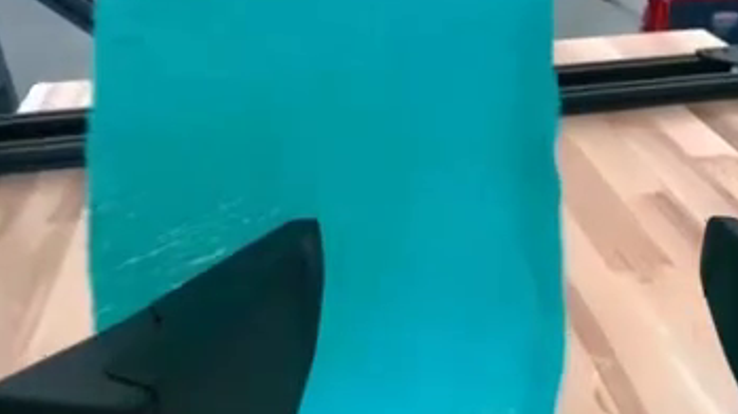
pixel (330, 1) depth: 126 millimeters
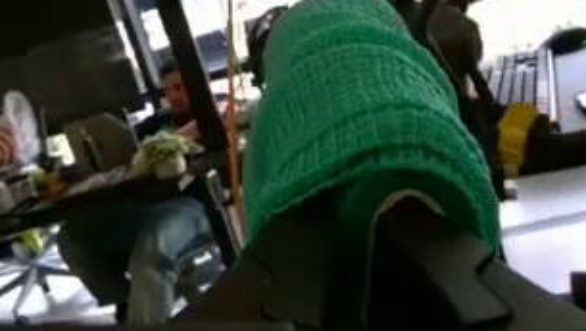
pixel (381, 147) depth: 94 millimeters
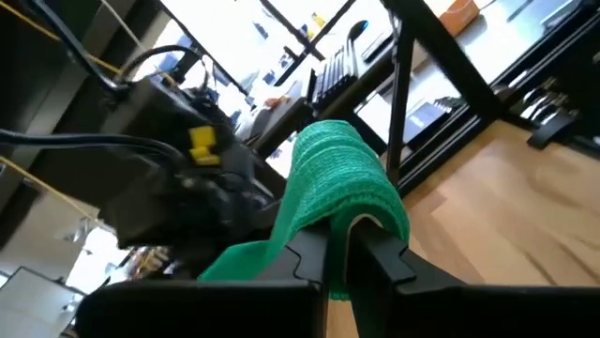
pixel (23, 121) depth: 3140 millimeters
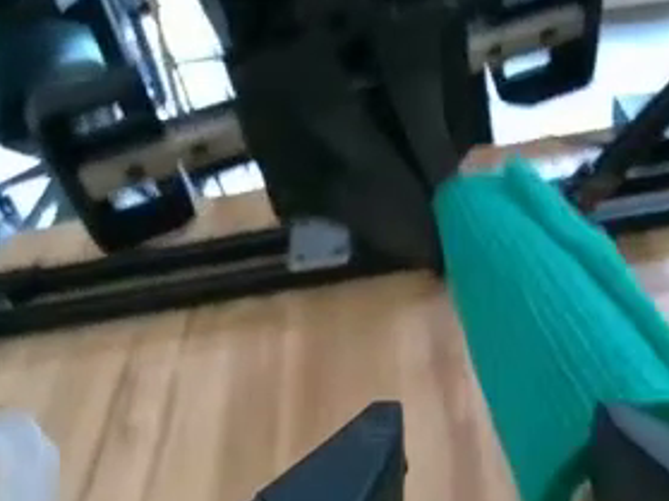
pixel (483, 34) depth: 263 millimeters
